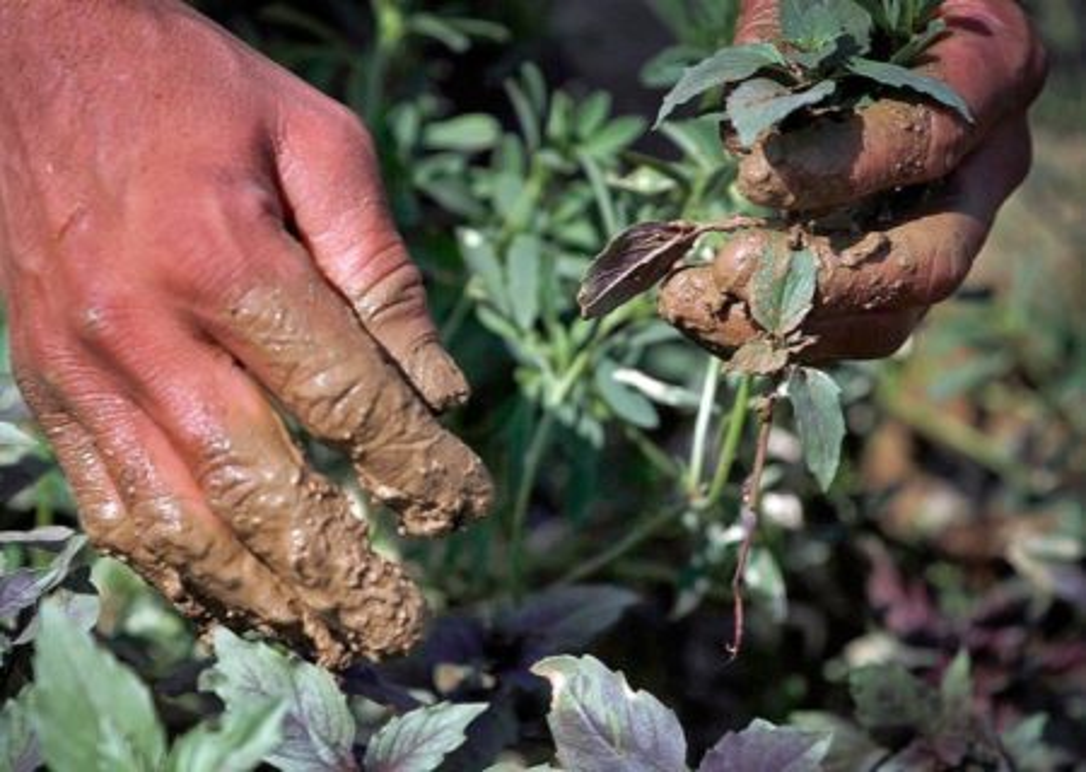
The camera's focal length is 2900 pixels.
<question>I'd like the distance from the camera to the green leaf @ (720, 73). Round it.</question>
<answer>72 centimeters</answer>
